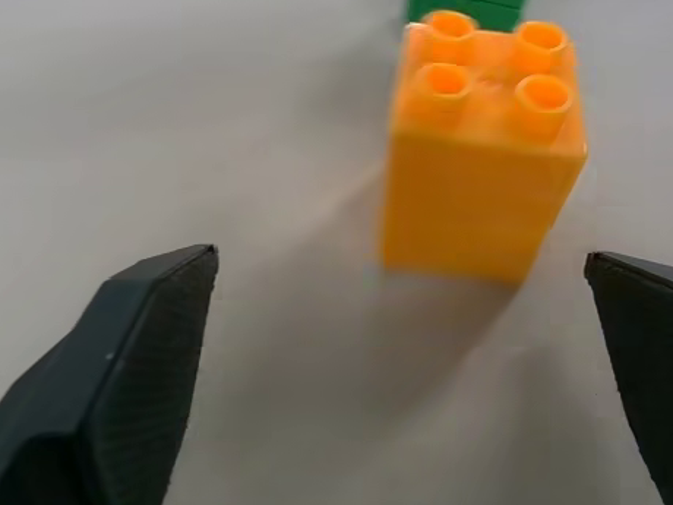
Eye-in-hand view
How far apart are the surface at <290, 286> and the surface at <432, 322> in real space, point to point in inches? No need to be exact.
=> Roughly 1 inch.
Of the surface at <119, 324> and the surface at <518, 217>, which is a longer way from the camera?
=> The surface at <518, 217>.
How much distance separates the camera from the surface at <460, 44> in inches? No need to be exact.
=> Roughly 4 inches.
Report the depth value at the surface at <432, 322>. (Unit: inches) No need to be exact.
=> Roughly 4 inches.
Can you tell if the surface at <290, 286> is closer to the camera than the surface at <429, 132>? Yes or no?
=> No.
